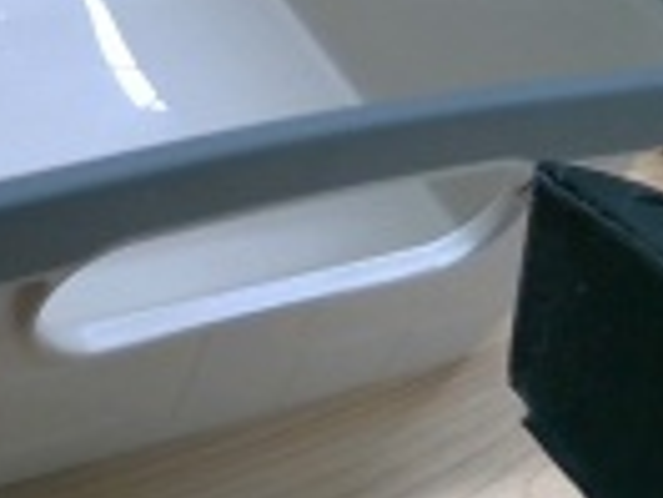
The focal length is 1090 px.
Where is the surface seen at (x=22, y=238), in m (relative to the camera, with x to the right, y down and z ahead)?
(-0.037, -0.001, 0.129)

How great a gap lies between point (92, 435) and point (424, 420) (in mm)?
76

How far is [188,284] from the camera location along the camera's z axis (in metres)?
0.236

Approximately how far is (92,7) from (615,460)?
0.753 ft

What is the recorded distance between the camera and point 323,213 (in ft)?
0.867

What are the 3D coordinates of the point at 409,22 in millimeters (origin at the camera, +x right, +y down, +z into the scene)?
(18, -56, 275)

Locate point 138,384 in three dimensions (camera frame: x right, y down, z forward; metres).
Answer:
(-0.032, 0.022, 0.178)

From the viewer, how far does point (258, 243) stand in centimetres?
25.0

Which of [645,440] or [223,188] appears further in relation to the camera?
[223,188]

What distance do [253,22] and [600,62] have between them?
0.349 feet

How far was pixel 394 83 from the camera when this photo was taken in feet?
0.928

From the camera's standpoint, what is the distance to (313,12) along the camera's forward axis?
0.999ft

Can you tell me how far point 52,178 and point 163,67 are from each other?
158 millimetres

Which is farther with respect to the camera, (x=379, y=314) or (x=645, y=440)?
(x=379, y=314)

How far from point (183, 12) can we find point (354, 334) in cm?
13.1

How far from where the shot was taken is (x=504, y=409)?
24.5 centimetres

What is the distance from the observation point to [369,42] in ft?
0.943

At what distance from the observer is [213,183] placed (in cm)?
14.2

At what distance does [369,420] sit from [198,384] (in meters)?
0.051

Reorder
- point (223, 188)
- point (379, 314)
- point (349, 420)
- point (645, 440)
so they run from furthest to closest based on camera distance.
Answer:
point (349, 420) → point (379, 314) → point (223, 188) → point (645, 440)

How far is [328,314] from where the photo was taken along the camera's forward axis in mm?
191

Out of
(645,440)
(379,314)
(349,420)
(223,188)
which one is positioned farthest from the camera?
(349,420)
